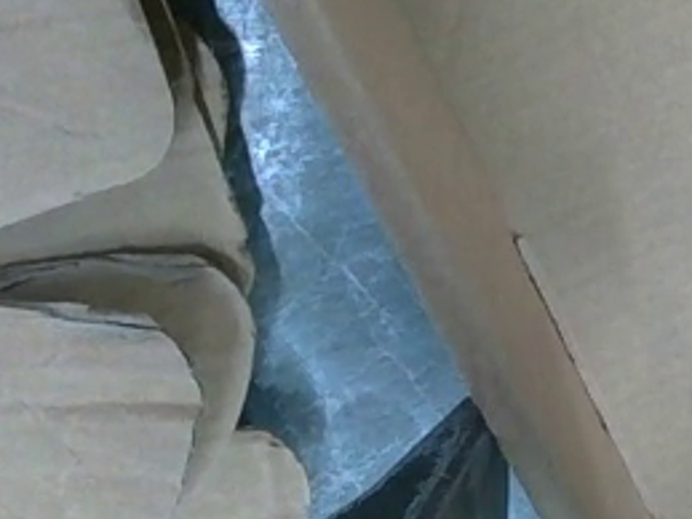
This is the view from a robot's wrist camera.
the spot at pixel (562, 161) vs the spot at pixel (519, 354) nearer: the spot at pixel (519, 354)
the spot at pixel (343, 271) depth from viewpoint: 8 in
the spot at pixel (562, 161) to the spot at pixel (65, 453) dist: 3 in
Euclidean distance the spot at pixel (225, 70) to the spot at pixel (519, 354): 3 in
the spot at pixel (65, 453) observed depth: 7 in
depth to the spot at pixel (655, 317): 7 in
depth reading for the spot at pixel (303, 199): 7 in
